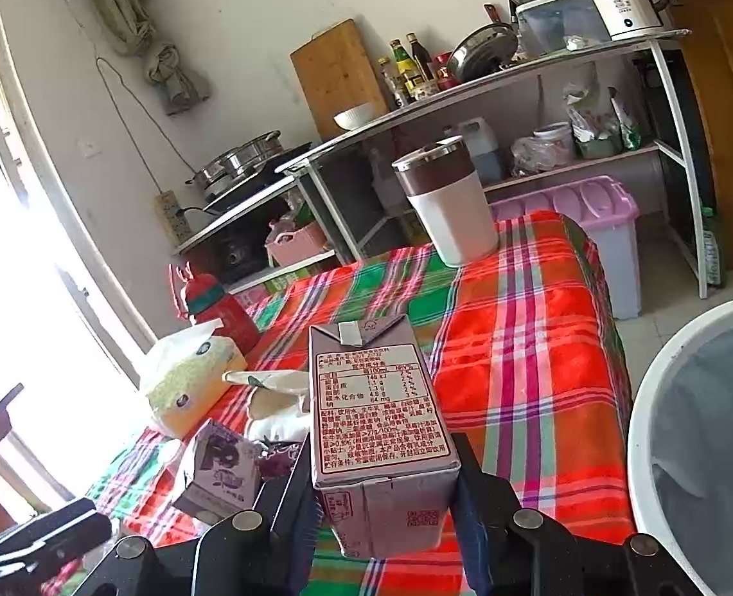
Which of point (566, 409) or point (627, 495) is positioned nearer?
point (627, 495)

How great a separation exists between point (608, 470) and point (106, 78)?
76.78 inches

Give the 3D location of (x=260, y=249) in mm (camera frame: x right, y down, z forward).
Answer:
(-398, -187, 1450)

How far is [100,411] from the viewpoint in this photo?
1.244 metres

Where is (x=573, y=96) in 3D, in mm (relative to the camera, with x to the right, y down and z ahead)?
(551, -572, 878)

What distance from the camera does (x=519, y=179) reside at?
1127 mm

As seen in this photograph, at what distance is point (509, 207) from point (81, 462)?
1.769 meters

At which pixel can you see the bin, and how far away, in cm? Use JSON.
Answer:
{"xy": [662, 365], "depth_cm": 18.1}

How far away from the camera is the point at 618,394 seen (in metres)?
0.205

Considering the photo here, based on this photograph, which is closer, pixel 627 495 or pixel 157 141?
pixel 627 495

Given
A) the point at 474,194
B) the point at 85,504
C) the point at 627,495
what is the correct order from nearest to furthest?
1. the point at 627,495
2. the point at 85,504
3. the point at 474,194

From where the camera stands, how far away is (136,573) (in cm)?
5.1

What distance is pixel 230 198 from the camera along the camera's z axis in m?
1.277

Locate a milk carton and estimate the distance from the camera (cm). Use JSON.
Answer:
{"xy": [379, 429], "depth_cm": 10.2}

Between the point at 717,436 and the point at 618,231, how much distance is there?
2.435 feet

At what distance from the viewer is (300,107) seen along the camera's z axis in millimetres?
1462

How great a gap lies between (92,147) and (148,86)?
17.47 inches

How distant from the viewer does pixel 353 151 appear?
137.6 cm

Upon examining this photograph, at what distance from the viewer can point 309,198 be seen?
1.140m
